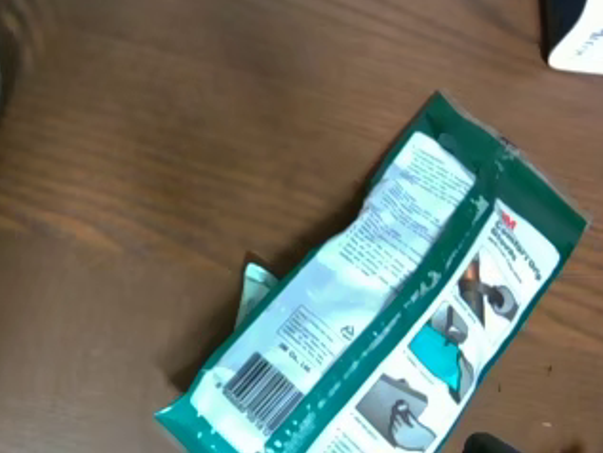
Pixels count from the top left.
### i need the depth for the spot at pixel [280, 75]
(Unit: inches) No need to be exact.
about 17 in

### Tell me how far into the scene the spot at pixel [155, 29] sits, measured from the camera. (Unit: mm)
about 417 mm

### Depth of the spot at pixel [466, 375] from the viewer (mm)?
about 383 mm

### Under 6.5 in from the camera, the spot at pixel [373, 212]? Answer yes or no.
no

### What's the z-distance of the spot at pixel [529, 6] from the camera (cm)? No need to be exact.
about 50 cm

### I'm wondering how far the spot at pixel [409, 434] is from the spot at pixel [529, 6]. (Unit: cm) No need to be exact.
about 33 cm

